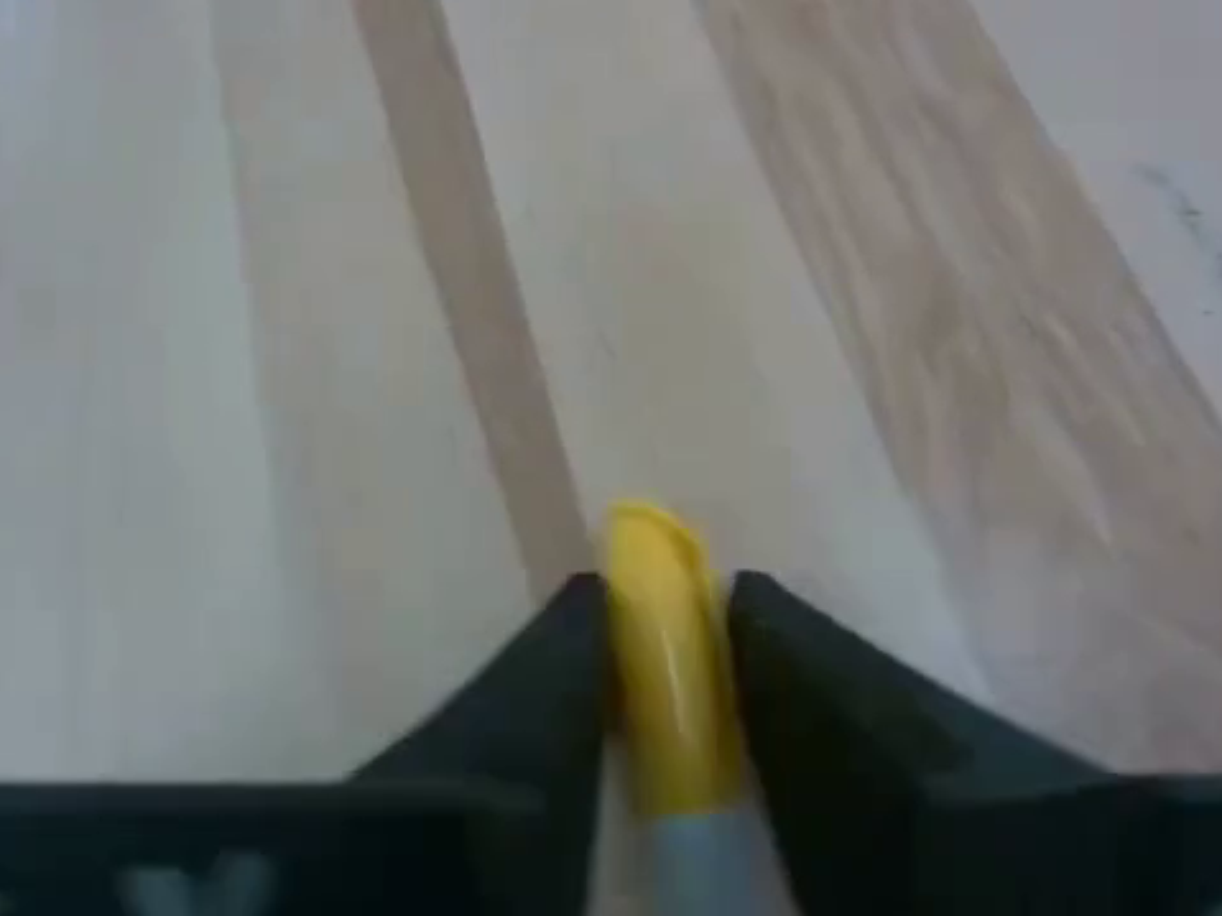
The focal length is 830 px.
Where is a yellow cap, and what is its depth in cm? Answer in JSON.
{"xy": [664, 593], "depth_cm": 9.1}
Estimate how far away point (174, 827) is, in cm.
3.5
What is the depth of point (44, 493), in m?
0.101
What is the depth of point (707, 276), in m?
0.105
